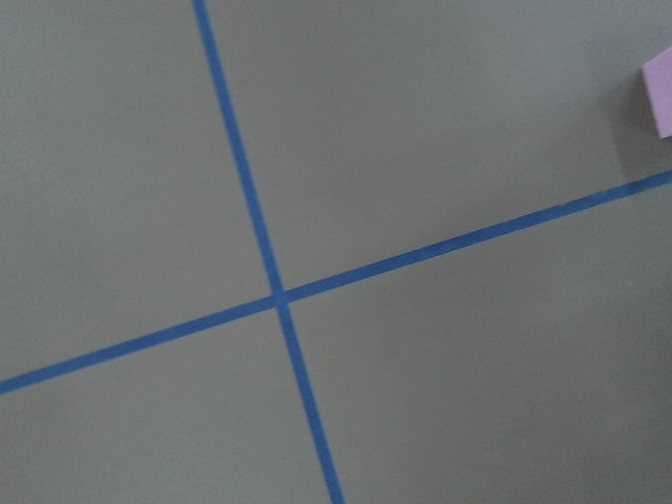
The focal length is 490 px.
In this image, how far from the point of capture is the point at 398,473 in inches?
14.88

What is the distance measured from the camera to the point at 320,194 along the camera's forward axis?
1.268ft

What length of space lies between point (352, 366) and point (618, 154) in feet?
0.88

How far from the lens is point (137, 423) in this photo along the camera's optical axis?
1.249ft

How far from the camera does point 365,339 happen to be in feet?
1.25

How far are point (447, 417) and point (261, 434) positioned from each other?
14.5 centimetres

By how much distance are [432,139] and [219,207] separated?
0.18 metres

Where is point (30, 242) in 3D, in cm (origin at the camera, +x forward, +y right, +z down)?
(38.7, -24.2, -1.0)

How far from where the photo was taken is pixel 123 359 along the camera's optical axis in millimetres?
383

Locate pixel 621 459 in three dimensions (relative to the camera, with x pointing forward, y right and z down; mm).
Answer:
(377, 221, 159)

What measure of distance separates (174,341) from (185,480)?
0.11m

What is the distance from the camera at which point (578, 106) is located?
38.7 centimetres

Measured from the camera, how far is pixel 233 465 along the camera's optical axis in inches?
14.92

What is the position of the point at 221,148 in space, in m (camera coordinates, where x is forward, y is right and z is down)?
(0.388, -0.092, -0.085)

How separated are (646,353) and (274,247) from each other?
0.991 ft

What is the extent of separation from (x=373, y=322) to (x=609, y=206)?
0.21m

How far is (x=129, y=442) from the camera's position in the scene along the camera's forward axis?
38.0cm

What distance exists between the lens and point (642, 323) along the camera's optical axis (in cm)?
38.0
